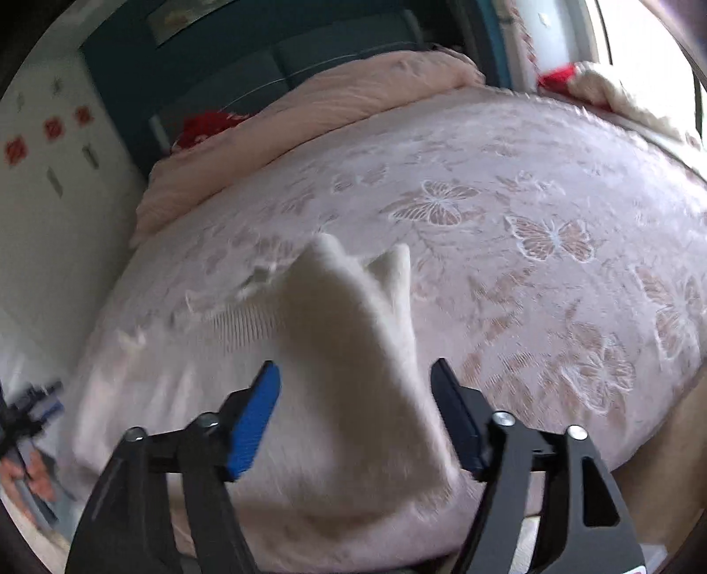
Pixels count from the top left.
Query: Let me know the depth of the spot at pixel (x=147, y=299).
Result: 20.1 inches
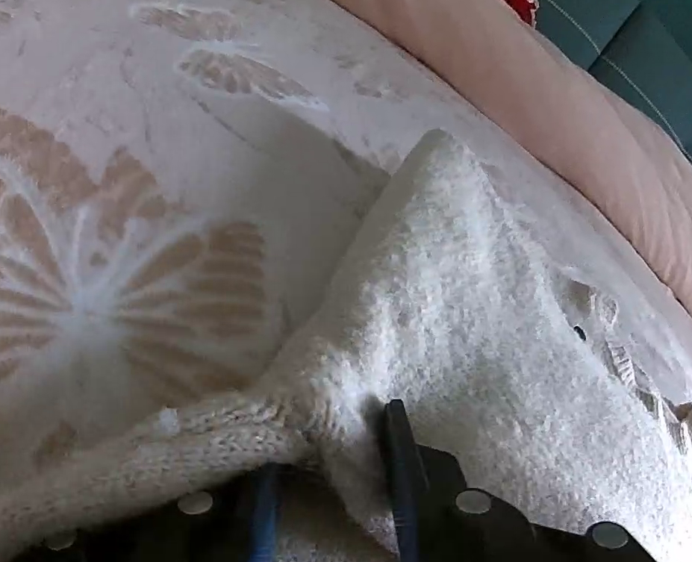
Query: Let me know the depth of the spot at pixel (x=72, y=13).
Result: 6.9 inches
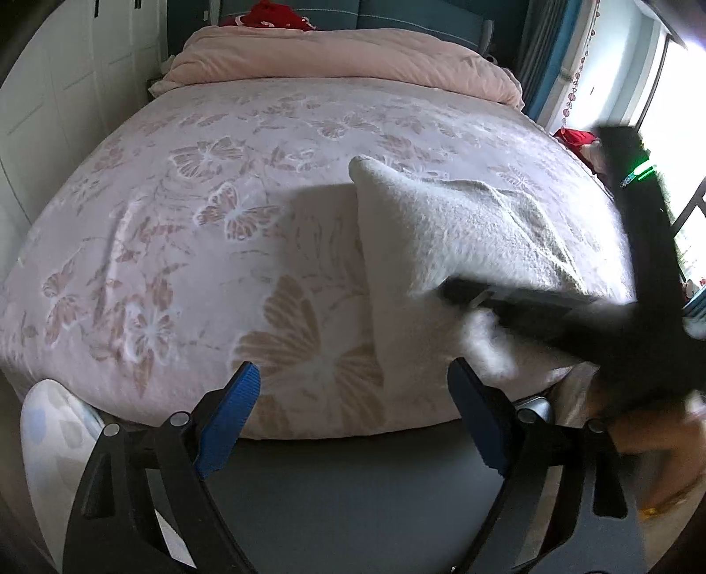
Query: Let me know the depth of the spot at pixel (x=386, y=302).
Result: 8.0 inches
